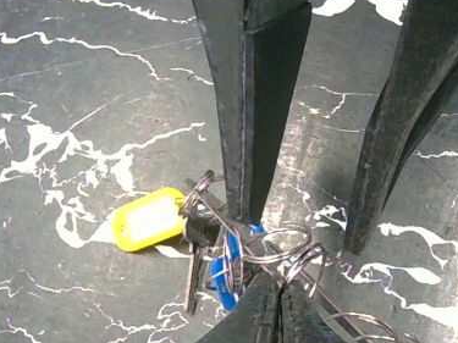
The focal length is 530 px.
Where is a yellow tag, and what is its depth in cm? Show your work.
Location: (147, 222)
Endpoints: (141, 198), (159, 242)
Size in the image = √((159 − 141)² + (242 − 198)²) = 48 px
Real size ≈ 2.4 cm
Distance = focal length × real size ÷ size in the image = 530 × 2.4 ÷ 48 = 26.5 cm
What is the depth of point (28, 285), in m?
0.259
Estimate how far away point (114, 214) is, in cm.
26.2
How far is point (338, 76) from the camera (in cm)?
26.8
